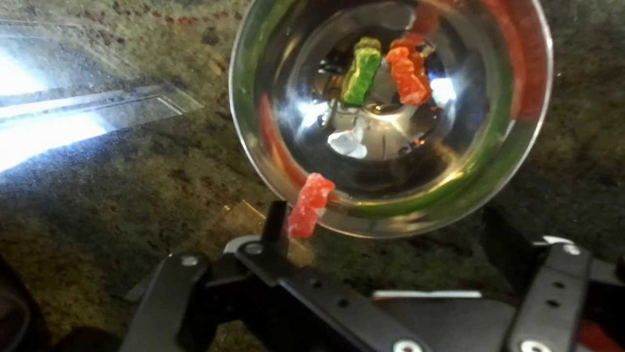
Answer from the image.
Quick check: width of the green gummy bear at <362, 73> (centimetres)?
1.3 centimeters
Tell me how far into the scene the green gummy bear at <362, 73> sits, measured from the camera. (in centimetres)
18.3 centimeters
Quick one: depth of the orange gummy bear at <410, 76> (centimetres)?
17.9 centimeters
Sanity check: how long is the green gummy bear at <362, 73> really (centimetres)?
3.0 centimeters
